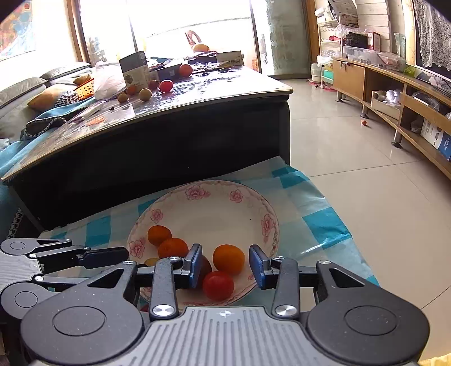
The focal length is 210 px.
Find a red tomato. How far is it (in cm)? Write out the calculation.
Location: (218, 284)
Opposite edges: (202, 281), (233, 291)
Apparent span = √((233 - 202)² + (291 - 281)²) = 33 px
Real span ≈ 2.8 cm
Depth = focal length · real span / apparent span = 210 · 2.8 / 33 = 17.8 cm
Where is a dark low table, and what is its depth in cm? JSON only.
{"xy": [158, 134], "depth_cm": 27.1}
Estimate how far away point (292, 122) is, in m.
1.200
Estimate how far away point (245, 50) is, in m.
2.075
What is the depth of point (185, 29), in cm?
217.2
